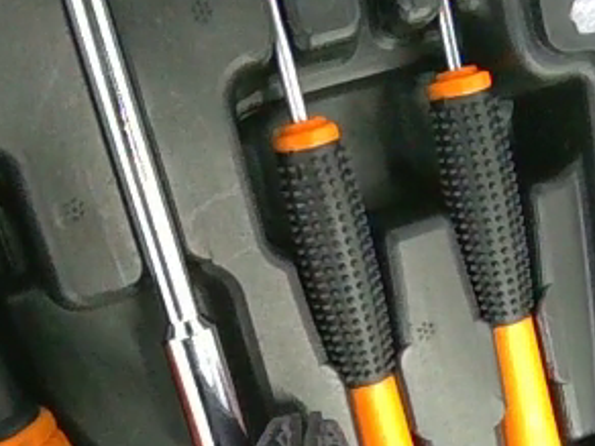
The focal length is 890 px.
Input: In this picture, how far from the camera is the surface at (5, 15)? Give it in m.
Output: 0.13 meters.
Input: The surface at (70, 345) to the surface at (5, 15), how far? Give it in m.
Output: 0.05 meters.
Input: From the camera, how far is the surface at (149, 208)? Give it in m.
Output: 0.14 meters.
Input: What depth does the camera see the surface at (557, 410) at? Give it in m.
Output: 0.17 meters.
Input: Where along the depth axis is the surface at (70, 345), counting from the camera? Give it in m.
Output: 0.15 meters.
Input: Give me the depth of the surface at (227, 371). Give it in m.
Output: 0.15 meters.
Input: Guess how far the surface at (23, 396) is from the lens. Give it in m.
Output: 0.14 meters.
